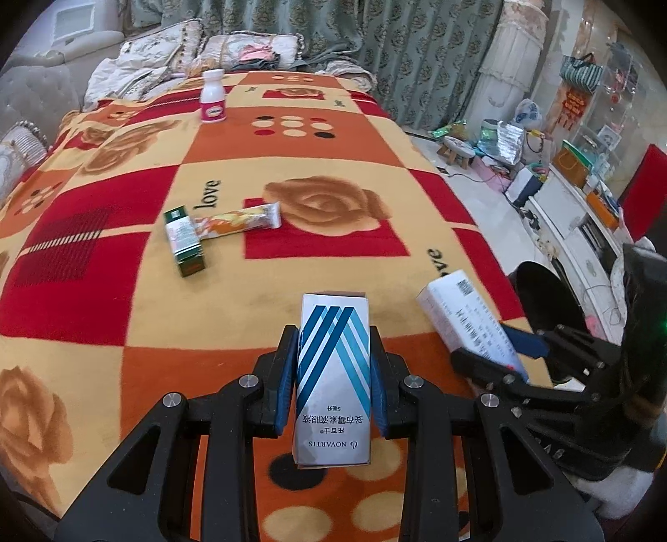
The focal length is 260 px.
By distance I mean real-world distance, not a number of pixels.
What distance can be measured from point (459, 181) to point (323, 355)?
68.67 inches

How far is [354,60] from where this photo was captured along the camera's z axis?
1.27 meters

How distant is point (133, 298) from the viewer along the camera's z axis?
0.17 meters

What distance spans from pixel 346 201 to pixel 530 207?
178.8cm

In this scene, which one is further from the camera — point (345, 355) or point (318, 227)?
point (318, 227)

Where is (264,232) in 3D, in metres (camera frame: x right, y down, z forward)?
(-0.061, -0.038, 0.234)

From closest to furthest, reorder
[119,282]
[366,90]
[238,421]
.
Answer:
[238,421] → [119,282] → [366,90]

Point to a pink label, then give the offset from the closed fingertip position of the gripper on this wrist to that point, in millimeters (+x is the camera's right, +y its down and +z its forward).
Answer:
(214,107), offset (-210, -335, 231)

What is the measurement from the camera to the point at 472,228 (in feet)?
0.99

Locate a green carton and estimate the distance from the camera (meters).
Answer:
(184, 242), 0.186 meters

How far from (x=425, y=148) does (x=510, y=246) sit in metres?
1.01

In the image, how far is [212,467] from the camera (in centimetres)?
4.2

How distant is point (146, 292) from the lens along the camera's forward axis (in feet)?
0.57

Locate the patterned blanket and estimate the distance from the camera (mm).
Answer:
(234, 317), 178 mm

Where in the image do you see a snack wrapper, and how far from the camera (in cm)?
(242, 219), 21.9 cm

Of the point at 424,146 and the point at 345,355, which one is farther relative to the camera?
the point at 424,146

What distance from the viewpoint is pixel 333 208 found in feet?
0.89

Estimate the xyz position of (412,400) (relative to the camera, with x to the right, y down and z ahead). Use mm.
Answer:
(26, 40, 71)

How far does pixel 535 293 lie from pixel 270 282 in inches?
16.94

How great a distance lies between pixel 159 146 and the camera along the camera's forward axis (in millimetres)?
312

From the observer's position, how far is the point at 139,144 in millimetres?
314
